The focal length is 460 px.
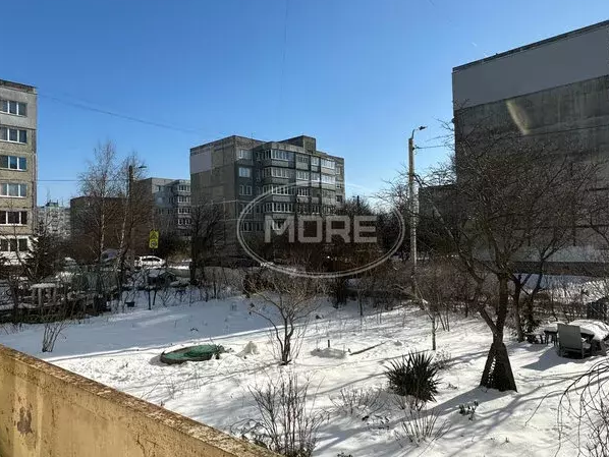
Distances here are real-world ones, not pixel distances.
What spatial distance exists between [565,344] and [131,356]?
8.78 m

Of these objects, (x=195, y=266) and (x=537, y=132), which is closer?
(x=195, y=266)

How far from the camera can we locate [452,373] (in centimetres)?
823

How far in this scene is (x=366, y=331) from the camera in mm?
12146

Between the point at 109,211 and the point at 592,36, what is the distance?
90.6 ft

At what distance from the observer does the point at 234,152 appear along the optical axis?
4891 cm

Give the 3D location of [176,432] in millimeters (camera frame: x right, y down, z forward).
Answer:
(-326, 523, 1182)

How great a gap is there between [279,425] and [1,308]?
1132cm

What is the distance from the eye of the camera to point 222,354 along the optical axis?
9.69 m

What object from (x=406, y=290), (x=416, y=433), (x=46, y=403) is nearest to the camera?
(x=46, y=403)

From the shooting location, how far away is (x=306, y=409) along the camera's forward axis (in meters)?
6.48

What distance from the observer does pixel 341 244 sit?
19125 millimetres

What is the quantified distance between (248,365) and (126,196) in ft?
57.9

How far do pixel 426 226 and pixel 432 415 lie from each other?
5072 millimetres

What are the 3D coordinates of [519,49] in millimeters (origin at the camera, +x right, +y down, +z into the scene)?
(13305, -11043, 27615)

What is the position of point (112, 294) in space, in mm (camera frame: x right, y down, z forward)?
(-7040, 2439, 17052)

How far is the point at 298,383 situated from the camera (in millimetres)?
7775

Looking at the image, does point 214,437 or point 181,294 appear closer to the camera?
point 214,437

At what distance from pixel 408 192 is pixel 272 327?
5.24 metres

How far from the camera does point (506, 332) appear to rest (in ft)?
37.9

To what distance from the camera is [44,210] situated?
124 feet

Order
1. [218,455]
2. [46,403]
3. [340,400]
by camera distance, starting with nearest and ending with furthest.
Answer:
[218,455] → [46,403] → [340,400]

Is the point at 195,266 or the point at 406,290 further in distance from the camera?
the point at 195,266
